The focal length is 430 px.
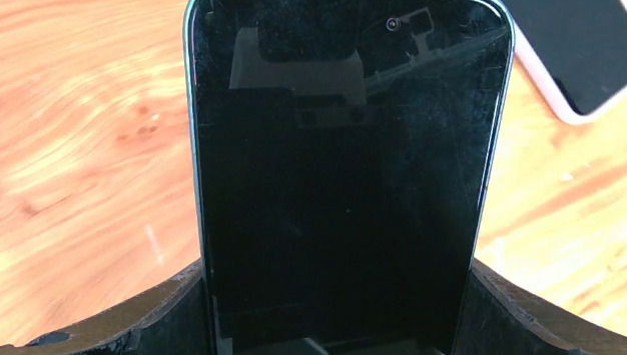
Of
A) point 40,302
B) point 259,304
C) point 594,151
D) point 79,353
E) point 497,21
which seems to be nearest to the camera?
point 79,353

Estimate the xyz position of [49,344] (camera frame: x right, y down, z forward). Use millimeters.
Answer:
(-42, 27, 70)

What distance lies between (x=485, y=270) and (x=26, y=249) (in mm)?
230

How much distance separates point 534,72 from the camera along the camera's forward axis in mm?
252

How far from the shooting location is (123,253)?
0.24 metres

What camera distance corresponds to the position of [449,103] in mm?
95

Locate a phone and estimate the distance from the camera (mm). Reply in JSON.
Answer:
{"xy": [343, 162], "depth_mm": 99}

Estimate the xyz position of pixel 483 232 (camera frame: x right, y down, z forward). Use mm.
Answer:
(101, 32, 249)

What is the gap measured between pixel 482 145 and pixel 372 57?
0.03 meters

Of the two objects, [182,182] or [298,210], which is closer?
[298,210]

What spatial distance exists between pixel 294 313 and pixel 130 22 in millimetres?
204

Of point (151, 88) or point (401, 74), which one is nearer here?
point (401, 74)

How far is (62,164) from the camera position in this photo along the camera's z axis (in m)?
0.24

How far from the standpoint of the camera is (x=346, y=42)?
90mm

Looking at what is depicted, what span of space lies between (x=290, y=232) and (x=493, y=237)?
185mm

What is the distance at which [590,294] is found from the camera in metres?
0.25

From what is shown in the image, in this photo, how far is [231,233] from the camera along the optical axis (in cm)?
10.4

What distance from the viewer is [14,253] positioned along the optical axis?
23.3 cm
